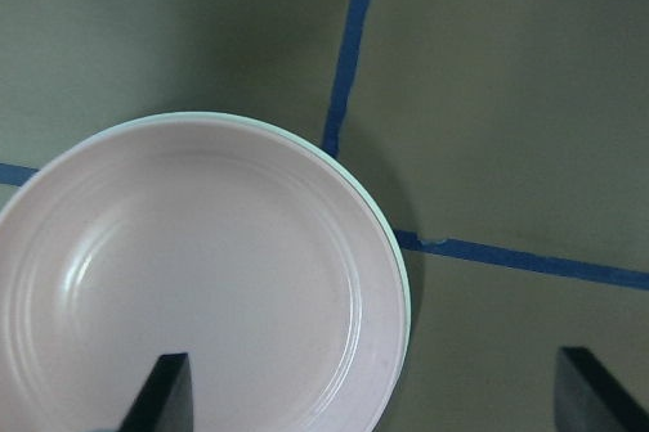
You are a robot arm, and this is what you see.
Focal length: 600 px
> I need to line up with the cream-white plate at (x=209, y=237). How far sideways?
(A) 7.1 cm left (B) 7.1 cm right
A
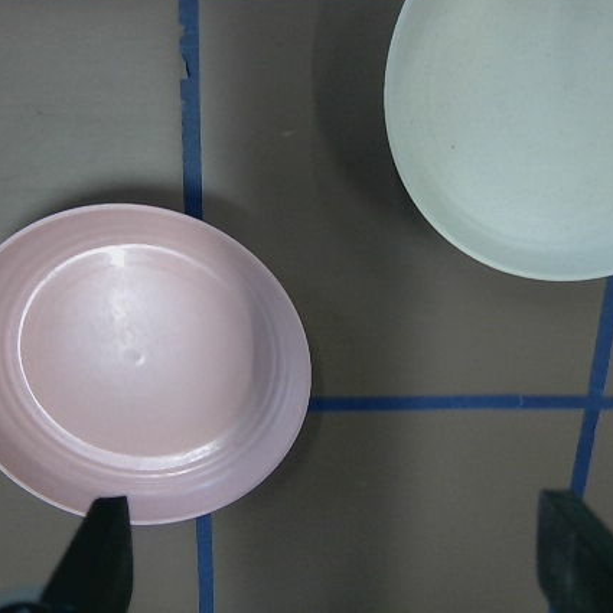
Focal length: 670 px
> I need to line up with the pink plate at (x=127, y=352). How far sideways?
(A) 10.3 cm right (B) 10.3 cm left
B
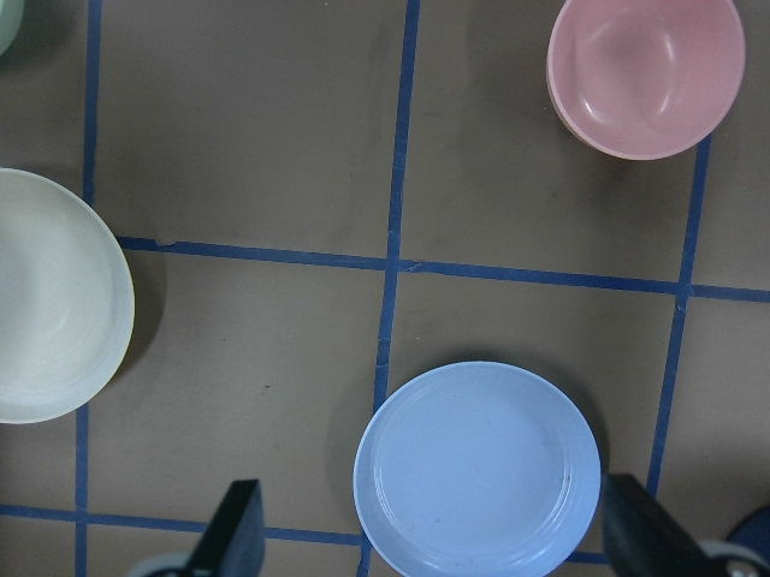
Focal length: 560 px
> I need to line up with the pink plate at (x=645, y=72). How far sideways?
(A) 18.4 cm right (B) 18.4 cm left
A
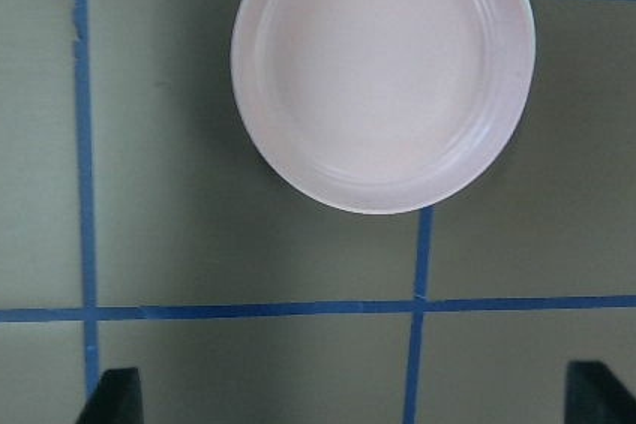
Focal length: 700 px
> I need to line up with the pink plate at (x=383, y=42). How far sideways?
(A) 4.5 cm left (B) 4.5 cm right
B
